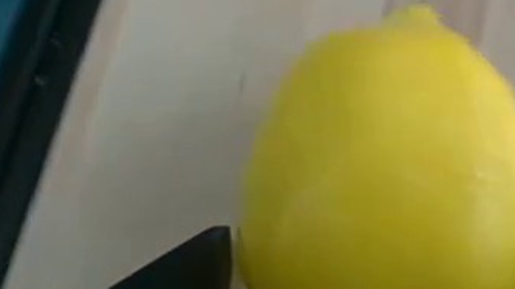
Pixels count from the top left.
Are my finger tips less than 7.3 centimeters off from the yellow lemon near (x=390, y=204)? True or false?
true
